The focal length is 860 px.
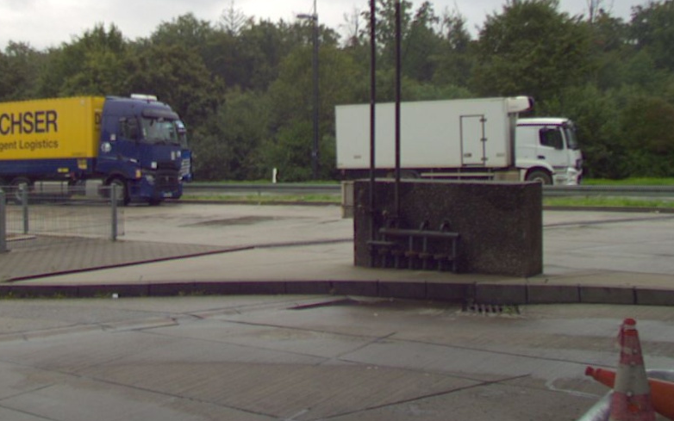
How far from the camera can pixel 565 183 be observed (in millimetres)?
36556

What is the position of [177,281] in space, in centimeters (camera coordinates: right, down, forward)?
(-181, 79, 963)

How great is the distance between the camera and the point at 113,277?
9850 millimetres

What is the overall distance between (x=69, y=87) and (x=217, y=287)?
45.1 meters

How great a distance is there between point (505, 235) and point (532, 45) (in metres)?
37.1

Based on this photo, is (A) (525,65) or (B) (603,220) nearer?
(B) (603,220)

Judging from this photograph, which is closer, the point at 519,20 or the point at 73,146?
the point at 73,146

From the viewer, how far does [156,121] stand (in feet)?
99.4

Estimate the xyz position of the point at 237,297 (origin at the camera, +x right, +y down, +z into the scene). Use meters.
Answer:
(-1.10, 0.93, 9.44)

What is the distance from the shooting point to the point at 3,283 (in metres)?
9.34

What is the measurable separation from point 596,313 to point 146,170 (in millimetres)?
22848

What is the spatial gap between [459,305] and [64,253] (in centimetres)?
610

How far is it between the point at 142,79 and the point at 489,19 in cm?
2006

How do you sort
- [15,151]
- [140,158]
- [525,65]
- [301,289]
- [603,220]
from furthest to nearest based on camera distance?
[525,65]
[15,151]
[140,158]
[603,220]
[301,289]

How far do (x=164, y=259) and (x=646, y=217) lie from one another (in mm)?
15302

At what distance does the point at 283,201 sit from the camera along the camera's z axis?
31.3 m

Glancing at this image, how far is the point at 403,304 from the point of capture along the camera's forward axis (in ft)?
31.7

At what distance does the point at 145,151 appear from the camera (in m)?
29.7

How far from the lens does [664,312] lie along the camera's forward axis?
876 centimetres

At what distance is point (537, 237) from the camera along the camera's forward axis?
1035 centimetres

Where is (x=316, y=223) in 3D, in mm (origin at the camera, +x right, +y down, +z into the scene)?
(-561, 304, 22120)

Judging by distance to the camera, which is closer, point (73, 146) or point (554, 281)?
point (554, 281)

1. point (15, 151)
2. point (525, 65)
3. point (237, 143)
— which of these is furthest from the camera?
point (237, 143)
